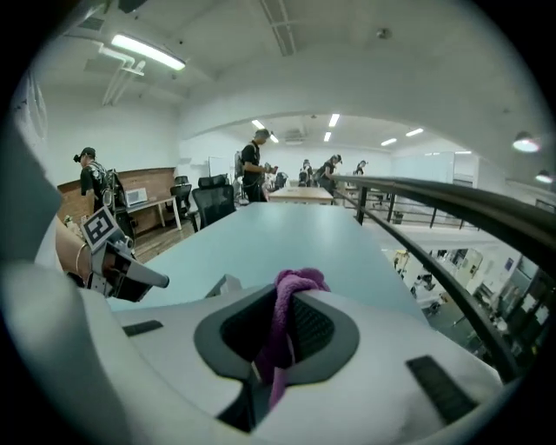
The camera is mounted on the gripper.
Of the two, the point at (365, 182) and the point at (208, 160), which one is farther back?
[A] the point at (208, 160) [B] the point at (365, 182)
[A]
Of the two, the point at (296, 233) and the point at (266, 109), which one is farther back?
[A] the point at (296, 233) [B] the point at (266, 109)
[B]
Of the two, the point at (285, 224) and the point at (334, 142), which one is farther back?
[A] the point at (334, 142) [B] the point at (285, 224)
[A]
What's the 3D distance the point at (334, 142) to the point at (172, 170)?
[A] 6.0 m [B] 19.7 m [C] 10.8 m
[A]
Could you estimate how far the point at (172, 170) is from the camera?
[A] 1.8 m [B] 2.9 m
[B]
